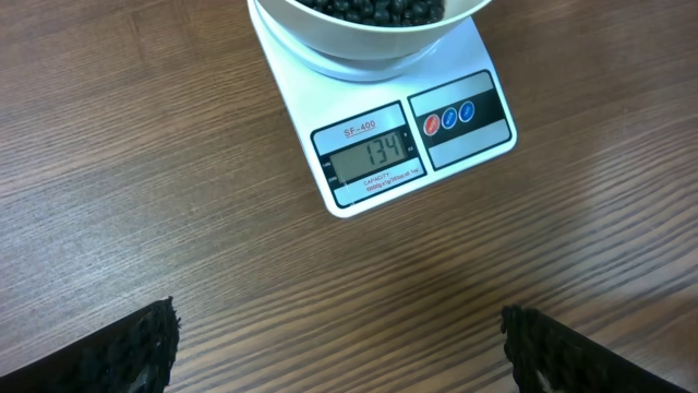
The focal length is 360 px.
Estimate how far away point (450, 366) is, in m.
0.252
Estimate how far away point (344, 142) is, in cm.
23.8
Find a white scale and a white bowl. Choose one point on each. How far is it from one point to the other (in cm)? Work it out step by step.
White scale: at (404, 120), depth ≈ 24.5 cm
White bowl: at (347, 39), depth ≈ 17.3 cm
Offset across the image ≈ 4.6 cm
Depth offset = 24.5 − 17.3 = 7.2 cm
Distance = √(offset across the image² + depth offset²) = √(4.6² + 7.2²) = 8.5 cm
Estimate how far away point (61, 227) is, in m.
0.227
